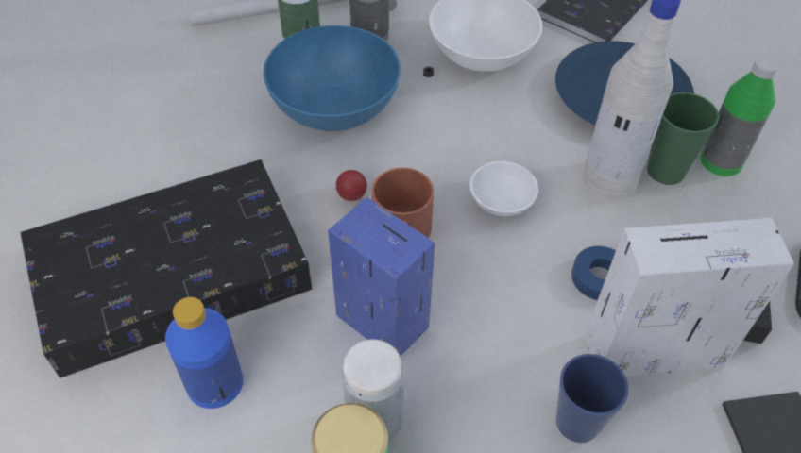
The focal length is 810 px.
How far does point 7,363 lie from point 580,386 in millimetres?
660

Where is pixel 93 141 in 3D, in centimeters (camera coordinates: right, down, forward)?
(-44.4, -12.3, 116.4)

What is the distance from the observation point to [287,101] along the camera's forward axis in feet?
3.91

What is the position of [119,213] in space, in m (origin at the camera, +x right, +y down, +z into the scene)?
(-0.351, -0.016, 1.006)

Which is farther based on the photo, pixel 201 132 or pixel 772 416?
pixel 201 132

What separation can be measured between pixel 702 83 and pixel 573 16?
9.23 inches

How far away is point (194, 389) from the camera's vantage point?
87.4 cm

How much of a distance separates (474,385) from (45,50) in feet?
2.88

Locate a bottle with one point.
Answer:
[632,109]

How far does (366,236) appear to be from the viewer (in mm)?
846

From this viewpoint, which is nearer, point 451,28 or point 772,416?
point 772,416

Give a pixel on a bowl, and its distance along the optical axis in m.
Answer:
(485, 31), 1.317 m

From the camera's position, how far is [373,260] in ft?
2.71

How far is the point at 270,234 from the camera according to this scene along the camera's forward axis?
3.241 ft

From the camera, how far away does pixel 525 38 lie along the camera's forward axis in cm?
127.8

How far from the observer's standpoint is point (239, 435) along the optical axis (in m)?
0.89

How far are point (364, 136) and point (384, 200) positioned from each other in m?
0.15

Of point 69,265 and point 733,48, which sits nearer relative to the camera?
point 69,265

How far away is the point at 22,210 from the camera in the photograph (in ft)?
3.55
